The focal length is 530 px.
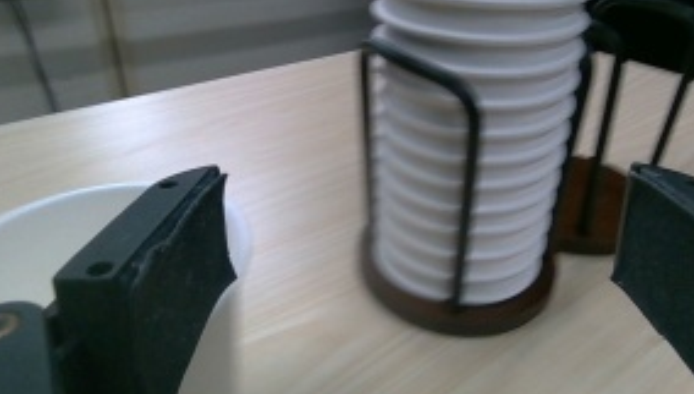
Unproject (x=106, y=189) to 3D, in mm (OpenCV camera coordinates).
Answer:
(-83, -3, 186)

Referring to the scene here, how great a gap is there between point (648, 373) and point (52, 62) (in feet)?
4.867

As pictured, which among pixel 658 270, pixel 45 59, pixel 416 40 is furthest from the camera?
pixel 45 59

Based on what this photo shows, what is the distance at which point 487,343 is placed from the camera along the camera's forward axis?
249 mm

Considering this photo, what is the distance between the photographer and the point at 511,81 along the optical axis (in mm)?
195

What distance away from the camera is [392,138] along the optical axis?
230 millimetres

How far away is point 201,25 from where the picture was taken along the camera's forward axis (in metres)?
1.516

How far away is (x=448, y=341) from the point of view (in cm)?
25.1

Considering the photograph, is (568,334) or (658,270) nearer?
(658,270)

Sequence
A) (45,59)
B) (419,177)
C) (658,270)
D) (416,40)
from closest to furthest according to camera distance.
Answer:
(658,270), (416,40), (419,177), (45,59)

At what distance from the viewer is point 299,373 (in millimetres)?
237

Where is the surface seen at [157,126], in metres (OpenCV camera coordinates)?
(-0.159, -0.060, 0.452)

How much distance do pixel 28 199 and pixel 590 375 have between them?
1.126 feet

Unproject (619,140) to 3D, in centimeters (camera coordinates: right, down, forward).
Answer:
(22.7, -4.7, 42.9)

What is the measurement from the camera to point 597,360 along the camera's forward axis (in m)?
0.240

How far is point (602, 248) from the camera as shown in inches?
11.66

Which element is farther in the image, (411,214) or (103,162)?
(103,162)

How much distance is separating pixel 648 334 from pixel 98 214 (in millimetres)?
246

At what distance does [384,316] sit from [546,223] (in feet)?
0.296

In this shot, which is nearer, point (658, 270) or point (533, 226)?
point (658, 270)

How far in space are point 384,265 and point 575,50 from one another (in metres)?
0.136

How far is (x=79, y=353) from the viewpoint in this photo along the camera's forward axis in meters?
0.068

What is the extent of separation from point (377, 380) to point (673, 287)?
168mm
